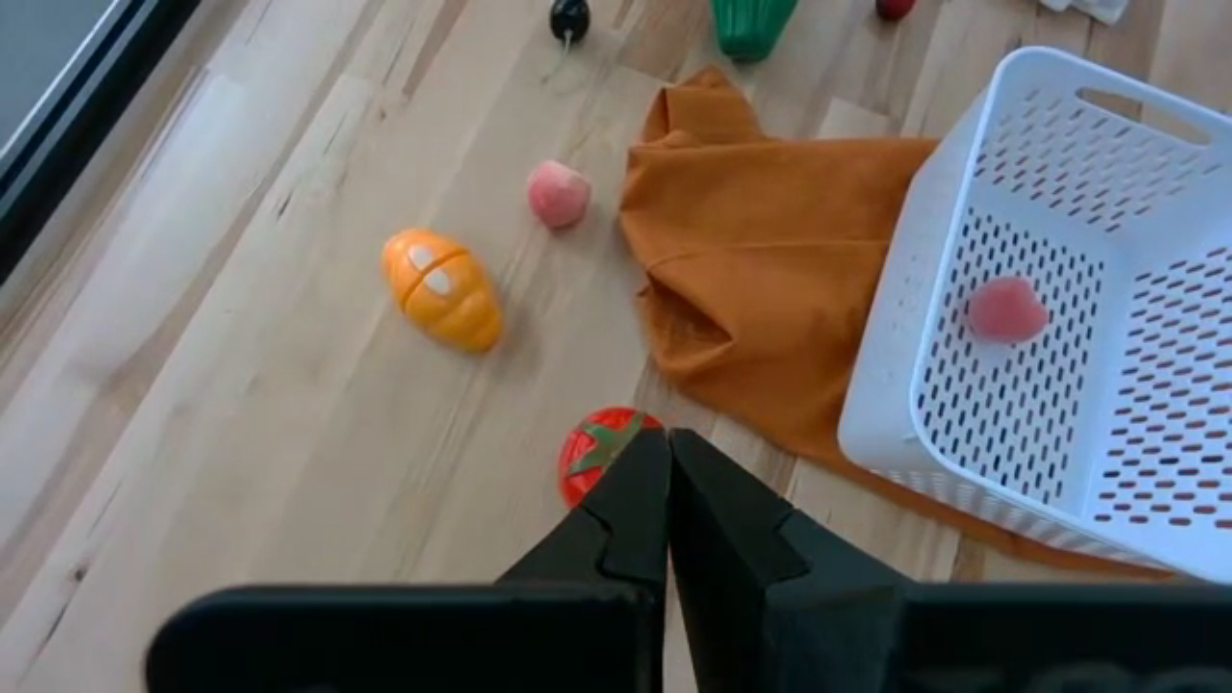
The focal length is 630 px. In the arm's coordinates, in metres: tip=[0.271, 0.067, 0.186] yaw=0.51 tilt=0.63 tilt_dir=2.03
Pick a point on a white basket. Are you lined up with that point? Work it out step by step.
White basket: pixel (1059, 432)
Spot straight below the gripper: (628, 505)
Error right in the picture ≈ 0.218 m
Error up in the picture ≈ 0.035 m
Picture right, in the arm's axes = (cos(yaw), sin(yaw)) = (cos(0.51), sin(0.51)) = (0.873, 0.488)
Picture up, in the arm's axes = (-sin(yaw), cos(yaw)) = (-0.488, 0.873)
Move = error right × picture right + error up × picture up = 0.218 × (0.873, 0.488) + 0.035 × (-0.488, 0.873) = (0.173, 0.137) m
Target = tip + move = (0.271, 0.067) + (0.173, 0.137) = (0.444, 0.204) m
Length of the move = √(0.173² + 0.137²) = 0.221 m
Lined up (within 0.02 m)? 0.221 ≥ 0.02, so no
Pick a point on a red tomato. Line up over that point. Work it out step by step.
Red tomato: pixel (597, 441)
Spot straight below the gripper: (628, 505)
Error right in the picture ≈ -0.015 m
Error up in the picture ≈ 0.024 m
Picture right, in the arm's axes = (cos(yaw), sin(yaw)) = (cos(0.51), sin(0.51)) = (0.873, 0.488)
Picture up, in the arm's axes = (-sin(yaw), cos(yaw)) = (-0.488, 0.873)
Move = error right × picture right + error up × picture up = -0.015 × (0.873, 0.488) + 0.024 × (-0.488, 0.873) = (-0.025, 0.014) m
Target = tip + move = (0.271, 0.067) + (-0.025, 0.014) = (0.246, 0.081) m
Length of the move = √((-0.025)² + 0.014²) = 0.029 m
Lined up already (within 0.02 m)? 0.029 ≥ 0.02, so no
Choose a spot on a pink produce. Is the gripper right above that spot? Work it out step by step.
Pink produce: pixel (1007, 314)
Spot straight below the gripper: (628, 505)
Error right in the picture ≈ 0.183 m
Error up in the picture ≈ 0.088 m
Picture right, in the arm's axes = (cos(yaw), sin(yaw)) = (cos(0.51), sin(0.51)) = (0.873, 0.488)
Picture up, in the arm's axes = (-sin(yaw), cos(yaw)) = (-0.488, 0.873)
Move = error right × picture right + error up × picture up = 0.183 × (0.873, 0.488) + 0.088 × (-0.488, 0.873) = (0.117, 0.166) m
Target = tip + move = (0.271, 0.067) + (0.117, 0.166) = (0.388, 0.233) m
Length of the move = √(0.117² + 0.166²) = 0.203 m
Lined up (within 0.02 m)? 0.203 ≥ 0.02, so no
